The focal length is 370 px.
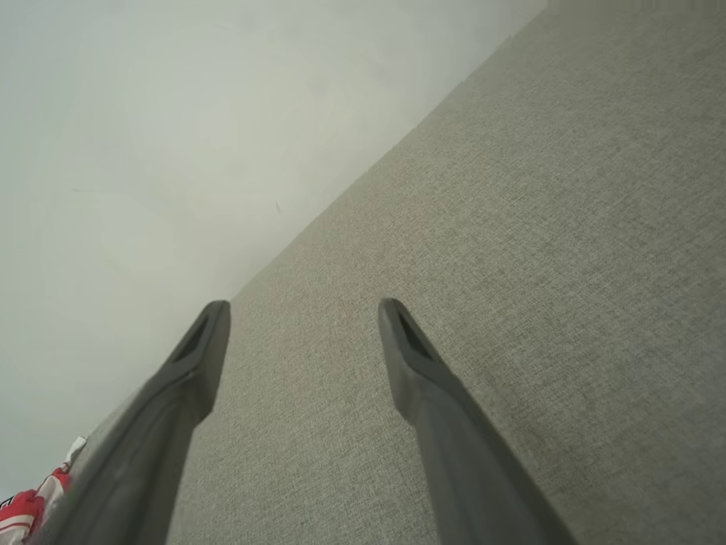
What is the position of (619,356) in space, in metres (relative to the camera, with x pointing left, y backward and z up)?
(-0.098, -0.149, -0.033)

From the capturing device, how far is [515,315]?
18.5 centimetres

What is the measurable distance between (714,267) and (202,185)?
551 mm

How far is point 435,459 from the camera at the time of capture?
0.232 feet

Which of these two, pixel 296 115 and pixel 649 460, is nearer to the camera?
pixel 649 460

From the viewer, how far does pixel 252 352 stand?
315 mm

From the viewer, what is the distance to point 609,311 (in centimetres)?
16.1

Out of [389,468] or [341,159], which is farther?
[341,159]

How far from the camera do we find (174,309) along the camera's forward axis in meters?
0.625

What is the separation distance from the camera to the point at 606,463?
13.2 cm

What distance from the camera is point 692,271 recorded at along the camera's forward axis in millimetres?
151

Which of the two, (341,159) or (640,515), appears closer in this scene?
(640,515)

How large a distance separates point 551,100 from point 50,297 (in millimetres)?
741

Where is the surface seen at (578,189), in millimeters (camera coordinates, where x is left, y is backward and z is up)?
(-112, -208, 43)

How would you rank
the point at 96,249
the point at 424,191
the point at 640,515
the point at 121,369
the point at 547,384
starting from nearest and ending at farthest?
the point at 640,515 < the point at 547,384 < the point at 424,191 < the point at 96,249 < the point at 121,369

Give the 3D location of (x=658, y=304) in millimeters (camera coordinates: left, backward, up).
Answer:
(-113, -152, -13)

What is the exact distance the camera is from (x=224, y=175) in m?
0.535

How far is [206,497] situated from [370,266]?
0.206 m

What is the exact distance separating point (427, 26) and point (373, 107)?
112 mm

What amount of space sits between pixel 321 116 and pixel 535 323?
1.460 ft

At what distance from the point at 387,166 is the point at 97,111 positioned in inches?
15.55

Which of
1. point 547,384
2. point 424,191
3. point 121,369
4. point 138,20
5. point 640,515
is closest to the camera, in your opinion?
point 640,515

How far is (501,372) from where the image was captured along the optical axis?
6.79 inches
